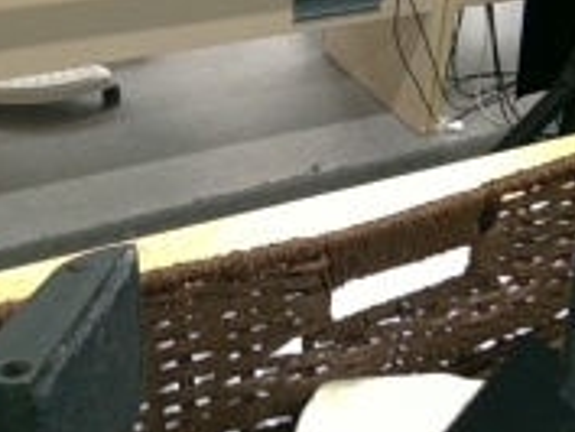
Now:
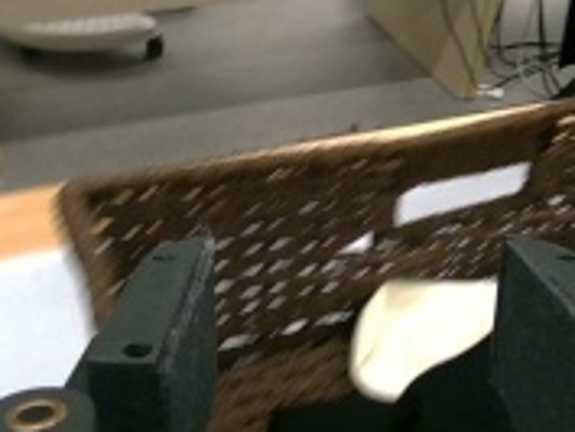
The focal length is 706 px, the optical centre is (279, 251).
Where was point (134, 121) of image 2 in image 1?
[92, 173]
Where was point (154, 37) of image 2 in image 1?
[110, 86]
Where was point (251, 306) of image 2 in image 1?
[175, 422]
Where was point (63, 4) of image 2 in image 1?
[10, 61]
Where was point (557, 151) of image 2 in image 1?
[500, 229]
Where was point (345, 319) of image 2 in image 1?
[283, 425]
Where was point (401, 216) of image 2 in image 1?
[334, 312]
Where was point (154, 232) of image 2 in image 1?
hidden
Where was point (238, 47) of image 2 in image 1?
[196, 91]
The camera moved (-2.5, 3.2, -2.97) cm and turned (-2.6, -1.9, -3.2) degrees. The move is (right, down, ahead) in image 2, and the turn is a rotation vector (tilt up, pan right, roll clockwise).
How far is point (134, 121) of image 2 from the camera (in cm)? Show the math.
Match in image 1: (92, 173)
Lens distortion: small
With the camera's turn undone = (92, 173) rotated by (2.6, 1.9, 3.2) degrees = (121, 131)
Shift in x = 121 - 134 = -13 px
Pixels from centre = 121 - 279 = -158 px
Depth = (focal length * move right - pixels from centre * move ahead) / shift = (706 * (-2.5) - (-158) * (-2.97)) / (-13) = (-1765 - 469.26) / (-13) = -2234.26 / (-13) = 171.9 cm
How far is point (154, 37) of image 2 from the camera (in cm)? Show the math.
Match in image 1: (110, 86)
Lens distortion: small
With the camera's turn undone = (110, 86) rotated by (2.6, 1.9, 3.2) degrees = (143, 45)
Shift in x = 143 - 154 = -11 px
Pixels from centre = 143 - 279 = -136 px
Depth = (focal length * move right - pixels from centre * move ahead) / shift = (706 * (-2.5) - (-136) * (-2.97)) / (-11) = (-1765 - 403.92) / (-11) = -2168.92 / (-11) = 197.2 cm
